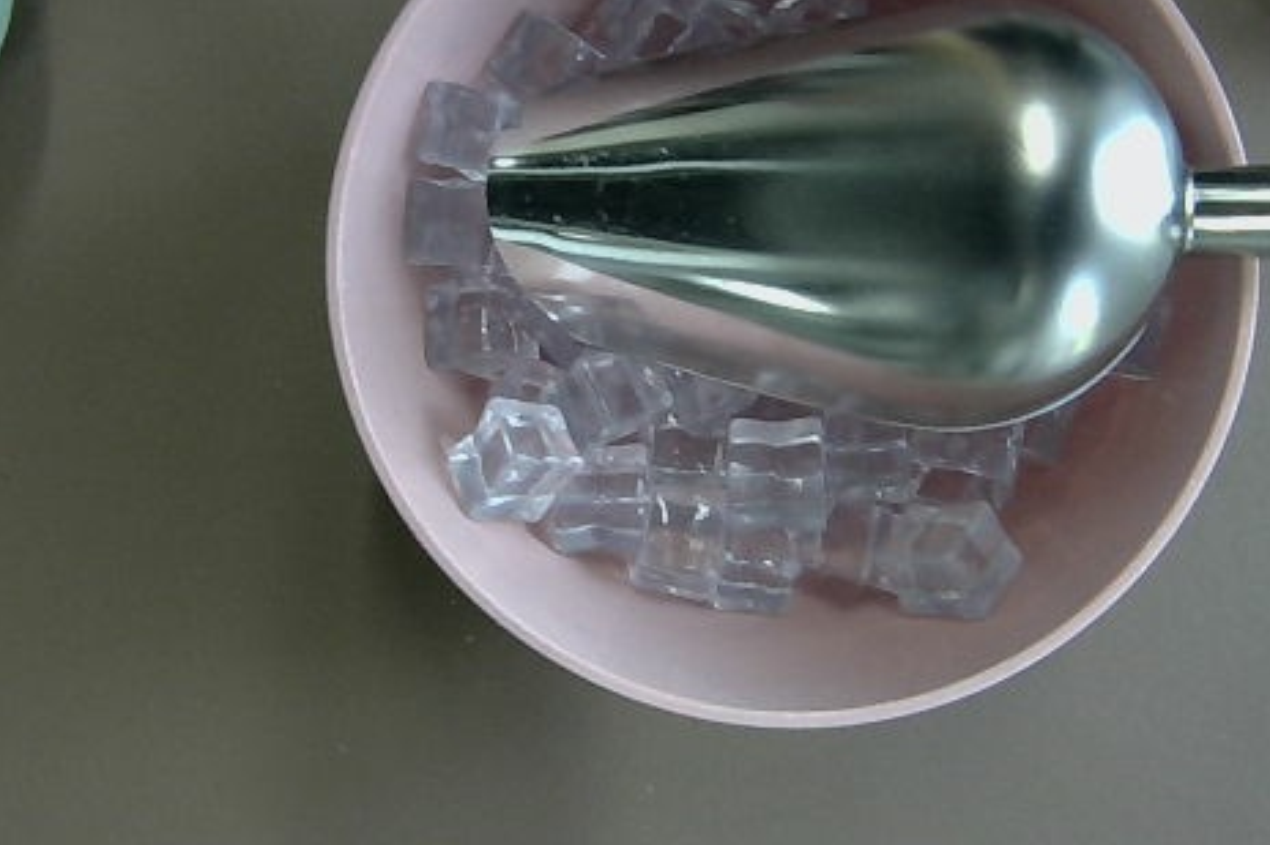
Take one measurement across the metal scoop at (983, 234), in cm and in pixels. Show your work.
Real span ≈ 8.6 cm
Opposite edges: (954, 15), (1008, 419)
Apparent span = √((1008 − 954)² + (419 − 15)²) = 408 px
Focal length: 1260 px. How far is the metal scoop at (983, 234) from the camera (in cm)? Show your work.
Distance from the camera = focal length × real span / apparent span = 1260 × 8.6 / 408 = 26.6 cm
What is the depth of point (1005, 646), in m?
0.274
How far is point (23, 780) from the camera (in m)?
0.375
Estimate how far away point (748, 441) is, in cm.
31.1
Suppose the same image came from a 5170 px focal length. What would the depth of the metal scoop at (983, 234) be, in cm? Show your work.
Distance from the camera = focal length × real span / apparent span = 5170 × 8.6 / 408 = 109.0 cm
